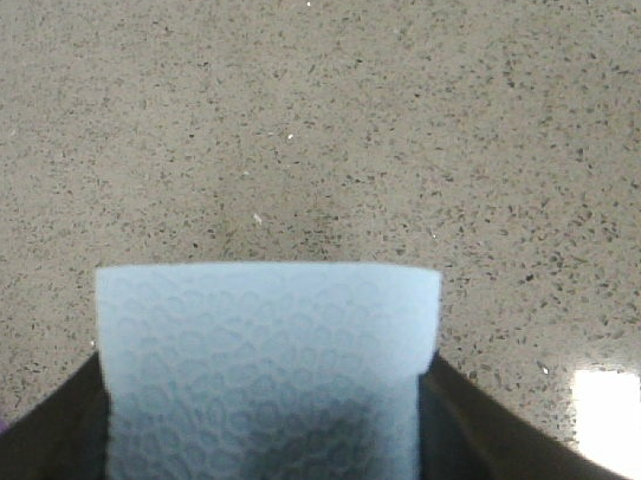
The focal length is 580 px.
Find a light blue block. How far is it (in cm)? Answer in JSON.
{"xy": [260, 381], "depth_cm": 9.2}
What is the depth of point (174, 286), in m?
0.094
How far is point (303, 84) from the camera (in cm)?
28.4
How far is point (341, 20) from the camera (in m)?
0.290
